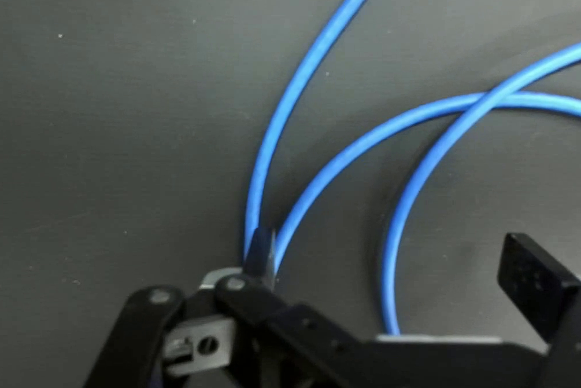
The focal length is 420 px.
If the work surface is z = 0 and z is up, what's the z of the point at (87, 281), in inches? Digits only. 0.0
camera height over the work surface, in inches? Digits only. 6.9
